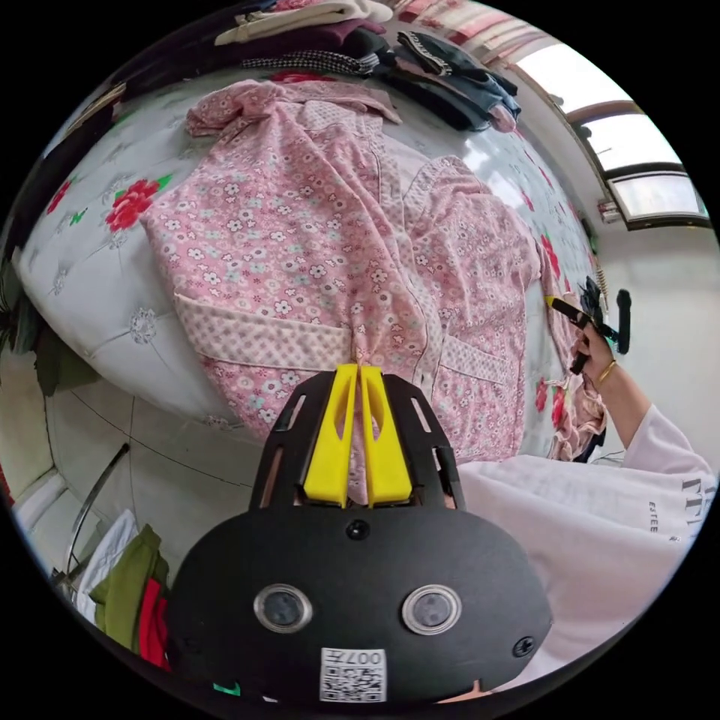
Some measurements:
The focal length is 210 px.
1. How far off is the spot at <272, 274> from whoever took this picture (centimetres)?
17.2cm
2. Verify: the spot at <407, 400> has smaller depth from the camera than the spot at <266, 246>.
yep
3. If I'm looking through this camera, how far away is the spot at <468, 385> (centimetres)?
27.6cm
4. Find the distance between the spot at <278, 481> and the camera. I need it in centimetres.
6.2cm
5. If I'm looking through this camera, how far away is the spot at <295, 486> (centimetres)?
6.1cm
